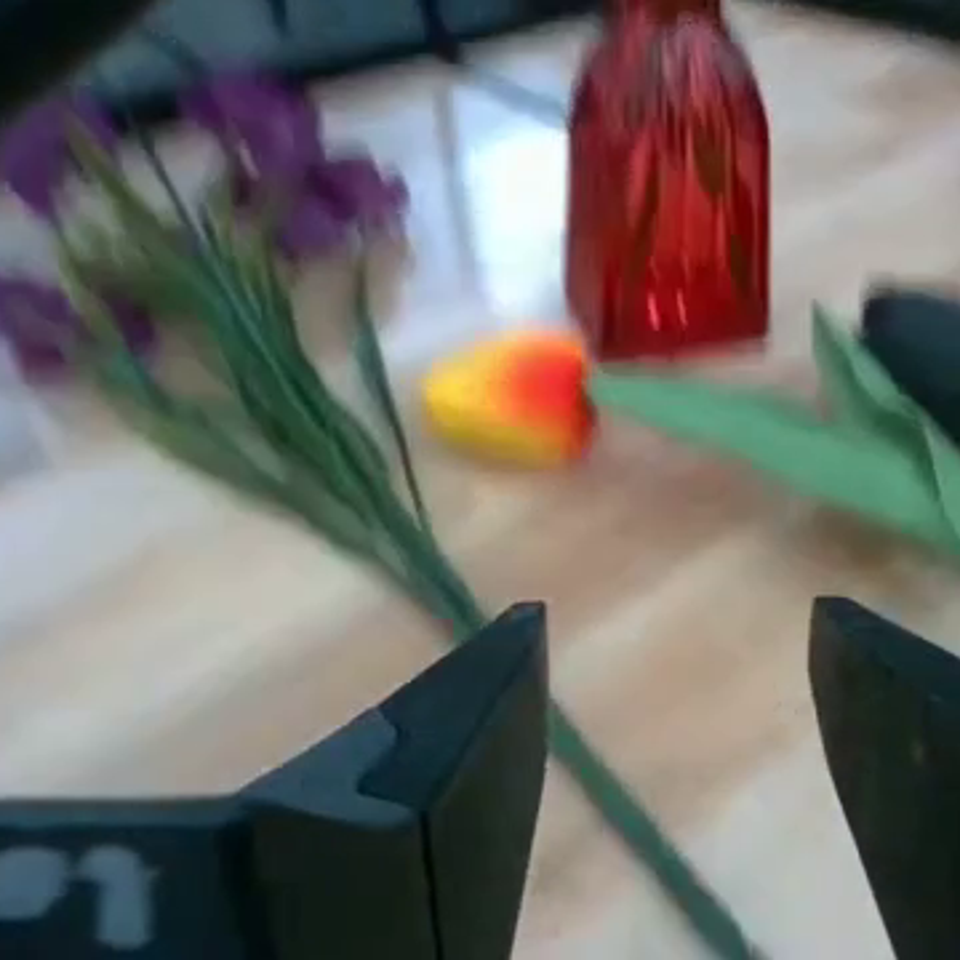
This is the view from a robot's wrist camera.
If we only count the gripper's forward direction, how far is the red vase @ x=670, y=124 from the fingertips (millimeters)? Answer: 141 millimetres
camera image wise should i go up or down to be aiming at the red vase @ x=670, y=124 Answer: up
